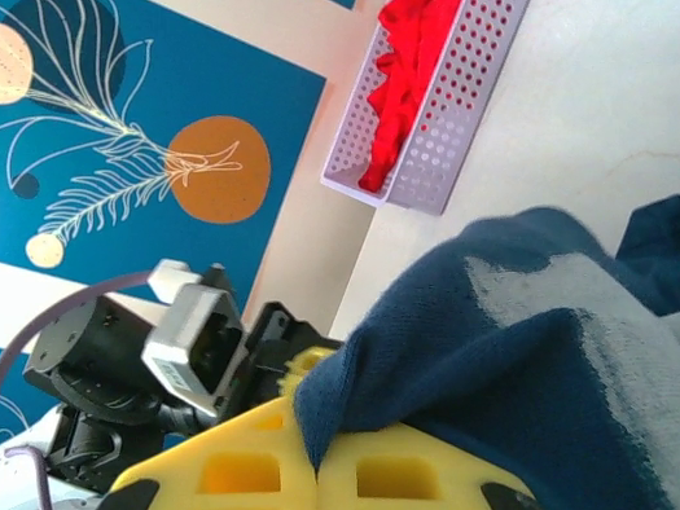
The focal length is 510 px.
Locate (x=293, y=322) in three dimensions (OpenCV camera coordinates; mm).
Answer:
(-30, 43, 322)

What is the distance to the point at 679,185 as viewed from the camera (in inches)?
14.42

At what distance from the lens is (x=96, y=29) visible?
65.5 centimetres

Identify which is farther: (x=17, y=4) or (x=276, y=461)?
(x=17, y=4)

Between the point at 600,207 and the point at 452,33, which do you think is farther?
the point at 452,33

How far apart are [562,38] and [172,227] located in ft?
1.827

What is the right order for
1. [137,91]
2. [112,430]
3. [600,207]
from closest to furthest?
[112,430] < [600,207] < [137,91]

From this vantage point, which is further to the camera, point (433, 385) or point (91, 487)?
point (91, 487)

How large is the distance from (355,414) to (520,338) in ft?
0.111

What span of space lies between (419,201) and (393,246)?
0.391 feet

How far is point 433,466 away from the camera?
0.069 metres

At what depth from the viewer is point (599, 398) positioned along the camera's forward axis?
92 millimetres

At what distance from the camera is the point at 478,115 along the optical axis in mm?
601

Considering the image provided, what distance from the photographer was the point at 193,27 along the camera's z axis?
69.5cm

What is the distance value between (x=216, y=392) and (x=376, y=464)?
0.205 metres

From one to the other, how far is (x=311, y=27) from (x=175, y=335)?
0.646 m

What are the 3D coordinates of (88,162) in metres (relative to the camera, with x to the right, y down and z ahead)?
(-0.352, -0.130, 0.689)

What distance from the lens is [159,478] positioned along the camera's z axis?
63 mm

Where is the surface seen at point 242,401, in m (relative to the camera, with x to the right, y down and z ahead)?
(-0.052, 0.078, 0.269)

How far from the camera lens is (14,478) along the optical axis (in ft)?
1.239

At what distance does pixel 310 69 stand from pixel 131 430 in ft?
1.946

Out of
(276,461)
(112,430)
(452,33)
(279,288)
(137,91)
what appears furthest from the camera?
(279,288)

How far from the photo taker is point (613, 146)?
425mm
